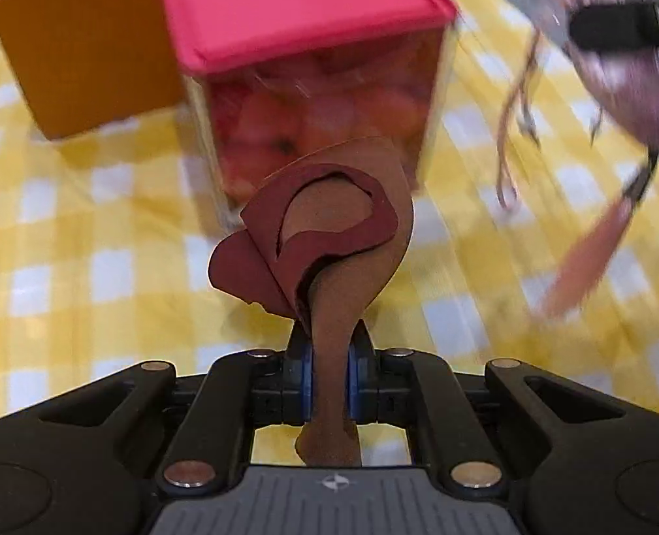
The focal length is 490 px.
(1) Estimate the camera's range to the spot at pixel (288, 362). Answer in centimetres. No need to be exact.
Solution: 11 centimetres
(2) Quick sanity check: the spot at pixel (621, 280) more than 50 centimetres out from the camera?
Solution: Nope
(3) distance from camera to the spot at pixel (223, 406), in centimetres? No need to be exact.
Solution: 8 centimetres
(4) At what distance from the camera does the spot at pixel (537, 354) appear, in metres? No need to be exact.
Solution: 0.23 metres
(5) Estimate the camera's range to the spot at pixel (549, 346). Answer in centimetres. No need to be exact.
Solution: 23 centimetres
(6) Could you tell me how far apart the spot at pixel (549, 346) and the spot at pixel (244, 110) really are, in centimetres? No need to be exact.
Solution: 18 centimetres
